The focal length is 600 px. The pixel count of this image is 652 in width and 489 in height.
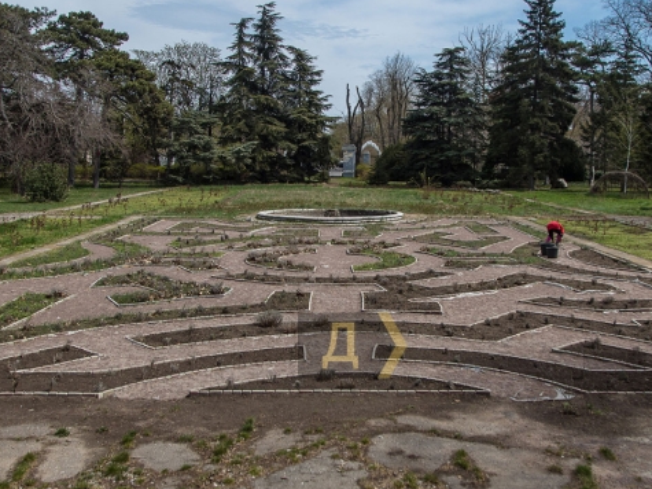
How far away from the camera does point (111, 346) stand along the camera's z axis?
6075 mm

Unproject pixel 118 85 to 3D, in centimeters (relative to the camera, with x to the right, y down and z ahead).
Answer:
(-1164, -897, 3401)

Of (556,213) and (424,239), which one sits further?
(556,213)

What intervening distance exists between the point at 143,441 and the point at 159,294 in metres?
4.36

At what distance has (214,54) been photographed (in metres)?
48.2

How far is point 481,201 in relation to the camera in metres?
25.1

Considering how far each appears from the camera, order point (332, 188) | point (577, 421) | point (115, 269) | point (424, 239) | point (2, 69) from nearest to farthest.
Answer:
1. point (577, 421)
2. point (115, 269)
3. point (424, 239)
4. point (2, 69)
5. point (332, 188)

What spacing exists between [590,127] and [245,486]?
129 ft

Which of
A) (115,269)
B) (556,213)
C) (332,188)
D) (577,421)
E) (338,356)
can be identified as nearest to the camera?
(577,421)

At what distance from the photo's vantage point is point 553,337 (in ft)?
20.7

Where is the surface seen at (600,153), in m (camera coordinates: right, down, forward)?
(17.24, -5.74, 36.82)

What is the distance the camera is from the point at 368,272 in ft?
31.5

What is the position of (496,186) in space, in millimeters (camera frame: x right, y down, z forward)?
(10507, -3620, 36586)

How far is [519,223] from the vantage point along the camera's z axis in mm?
17216

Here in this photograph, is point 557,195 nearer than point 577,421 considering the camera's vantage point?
No

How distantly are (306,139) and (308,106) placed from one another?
2.59 metres

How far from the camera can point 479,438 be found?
3.98m

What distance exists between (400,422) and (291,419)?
2.49 feet

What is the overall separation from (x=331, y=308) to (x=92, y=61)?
31.2m

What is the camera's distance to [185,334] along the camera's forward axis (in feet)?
21.2

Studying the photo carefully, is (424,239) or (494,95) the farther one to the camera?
(494,95)

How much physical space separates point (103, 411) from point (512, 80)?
3545 centimetres

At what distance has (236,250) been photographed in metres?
12.0
